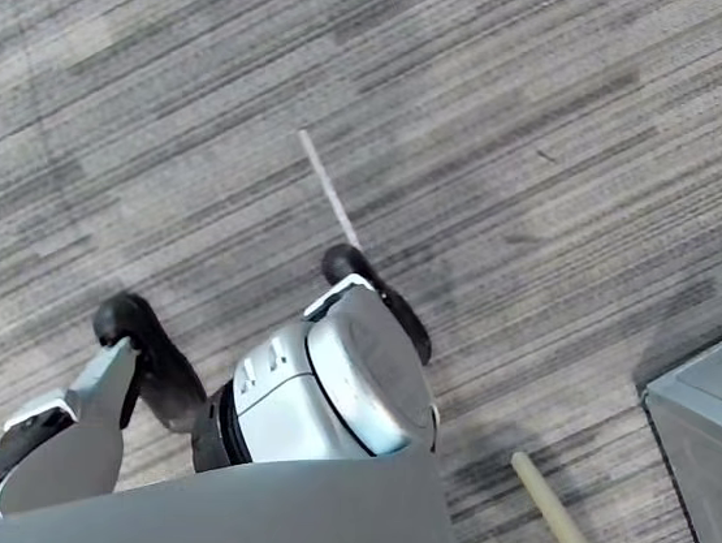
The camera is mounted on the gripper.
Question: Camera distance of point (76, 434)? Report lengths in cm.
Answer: 11.0 cm.

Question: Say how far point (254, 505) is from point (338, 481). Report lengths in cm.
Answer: 1.6 cm.

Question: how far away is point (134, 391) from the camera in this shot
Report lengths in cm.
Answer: 15.7 cm.

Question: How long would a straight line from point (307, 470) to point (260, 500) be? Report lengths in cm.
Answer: 1.0 cm.

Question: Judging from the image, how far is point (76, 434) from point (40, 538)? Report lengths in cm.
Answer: 8.6 cm.

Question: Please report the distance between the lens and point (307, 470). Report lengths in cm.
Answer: 6.3 cm.

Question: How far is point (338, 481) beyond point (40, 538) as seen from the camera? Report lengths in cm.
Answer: 2.5 cm.

